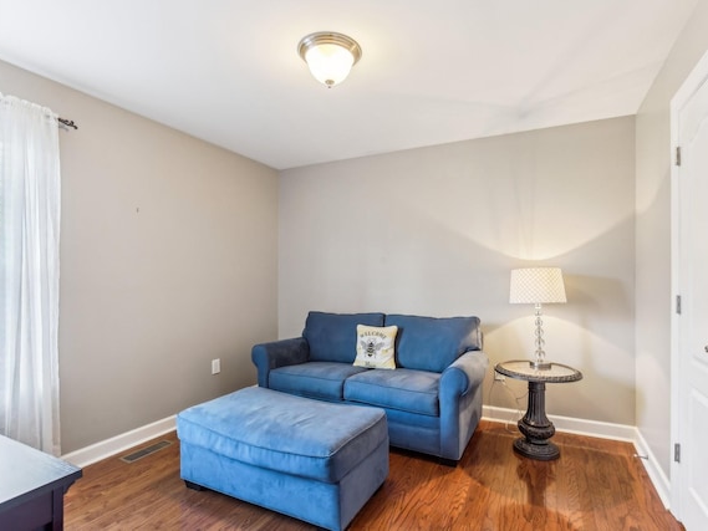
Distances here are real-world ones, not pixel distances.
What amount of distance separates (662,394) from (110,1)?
3.44m

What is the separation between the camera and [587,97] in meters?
2.56

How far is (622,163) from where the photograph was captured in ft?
9.34

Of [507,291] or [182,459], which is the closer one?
[182,459]

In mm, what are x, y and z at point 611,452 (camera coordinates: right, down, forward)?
(1813, 1312, 2619)

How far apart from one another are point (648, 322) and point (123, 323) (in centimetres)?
360

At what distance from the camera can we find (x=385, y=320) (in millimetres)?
3436

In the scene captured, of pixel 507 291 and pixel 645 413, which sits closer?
pixel 645 413

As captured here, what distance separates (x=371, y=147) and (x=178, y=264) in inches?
79.3

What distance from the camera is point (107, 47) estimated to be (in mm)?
2110

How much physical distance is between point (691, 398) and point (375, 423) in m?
1.51

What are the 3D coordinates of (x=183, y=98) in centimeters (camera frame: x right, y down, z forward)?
(-117, -114, 268)

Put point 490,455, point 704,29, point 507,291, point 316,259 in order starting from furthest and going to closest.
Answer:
point 316,259, point 507,291, point 490,455, point 704,29

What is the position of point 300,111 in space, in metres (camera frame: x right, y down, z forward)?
(-0.39, -1.15, 2.87)

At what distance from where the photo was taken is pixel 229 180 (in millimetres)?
3771

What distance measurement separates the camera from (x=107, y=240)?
2.75m

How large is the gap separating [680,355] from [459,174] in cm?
215

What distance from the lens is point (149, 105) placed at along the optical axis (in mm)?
2782

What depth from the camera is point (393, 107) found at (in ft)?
9.12

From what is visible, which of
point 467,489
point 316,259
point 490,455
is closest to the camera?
point 467,489

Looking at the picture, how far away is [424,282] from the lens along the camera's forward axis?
3561 millimetres

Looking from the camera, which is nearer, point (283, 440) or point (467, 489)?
point (283, 440)

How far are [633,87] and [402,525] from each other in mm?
2941
